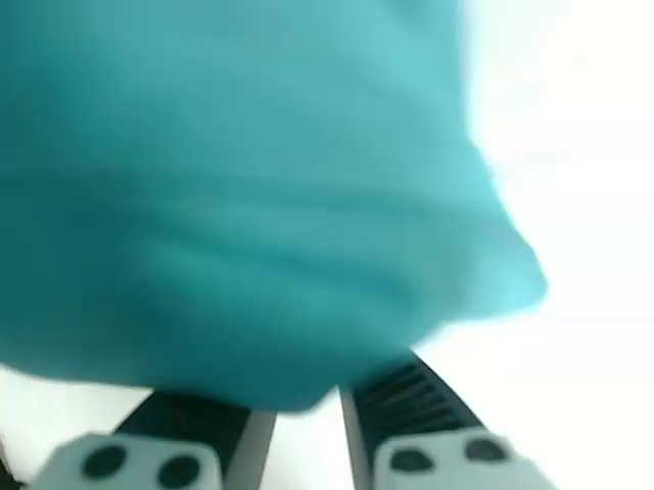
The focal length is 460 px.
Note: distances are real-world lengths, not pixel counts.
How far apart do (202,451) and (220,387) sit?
0.030m

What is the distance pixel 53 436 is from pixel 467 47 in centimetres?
21.5

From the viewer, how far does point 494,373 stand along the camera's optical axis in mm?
163

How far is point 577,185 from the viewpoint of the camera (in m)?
0.122

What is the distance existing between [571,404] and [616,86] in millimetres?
116

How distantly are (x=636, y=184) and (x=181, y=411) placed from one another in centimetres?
12.3

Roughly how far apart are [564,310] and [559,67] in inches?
3.02

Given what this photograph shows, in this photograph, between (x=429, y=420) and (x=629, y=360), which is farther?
(x=629, y=360)

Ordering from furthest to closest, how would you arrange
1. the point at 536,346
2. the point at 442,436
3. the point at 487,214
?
the point at 536,346, the point at 487,214, the point at 442,436

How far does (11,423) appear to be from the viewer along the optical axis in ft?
0.632

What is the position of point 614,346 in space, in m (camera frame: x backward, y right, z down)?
(-0.154, 0.092, 0.034)

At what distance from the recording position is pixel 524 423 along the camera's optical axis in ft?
0.580

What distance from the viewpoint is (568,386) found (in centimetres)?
16.5

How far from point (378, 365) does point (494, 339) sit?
2.55 inches

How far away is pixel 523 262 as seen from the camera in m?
0.133

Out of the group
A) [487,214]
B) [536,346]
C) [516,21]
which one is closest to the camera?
[516,21]

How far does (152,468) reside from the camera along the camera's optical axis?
70 millimetres

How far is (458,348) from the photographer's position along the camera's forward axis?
15.7 centimetres

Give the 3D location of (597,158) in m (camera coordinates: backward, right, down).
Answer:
(-0.118, 0.066, -0.022)

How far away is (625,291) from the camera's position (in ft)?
0.463

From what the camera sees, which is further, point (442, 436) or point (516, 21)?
point (516, 21)

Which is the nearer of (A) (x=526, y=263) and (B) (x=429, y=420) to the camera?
(B) (x=429, y=420)

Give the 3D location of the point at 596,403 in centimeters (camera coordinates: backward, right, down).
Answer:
(-17.0, 9.5, 5.8)
